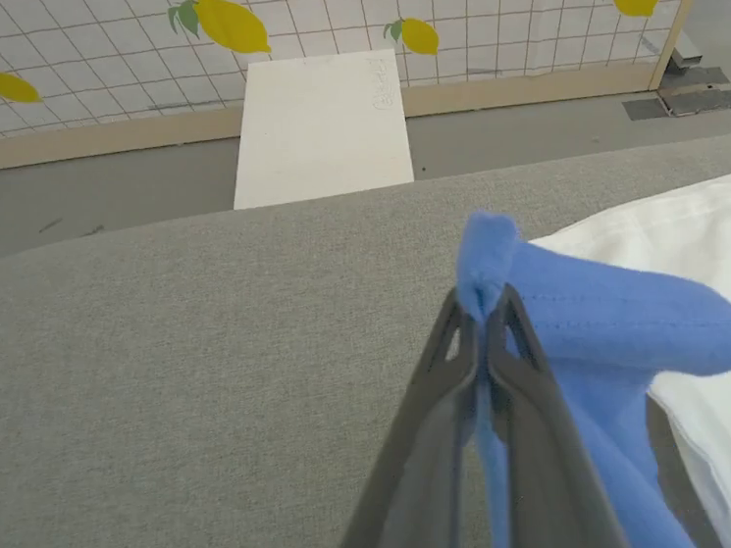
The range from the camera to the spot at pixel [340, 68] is 74.3 centimeters.
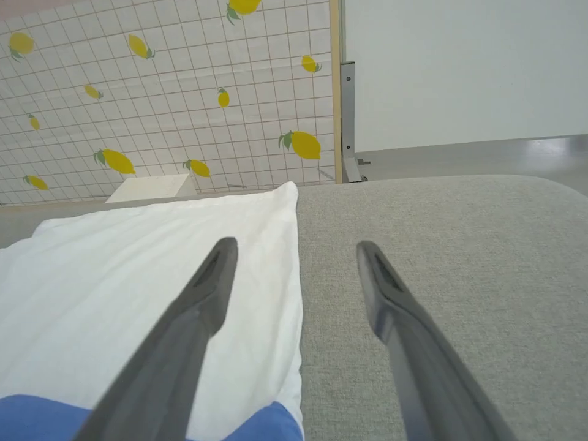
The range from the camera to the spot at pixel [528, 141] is 104.0 centimeters.
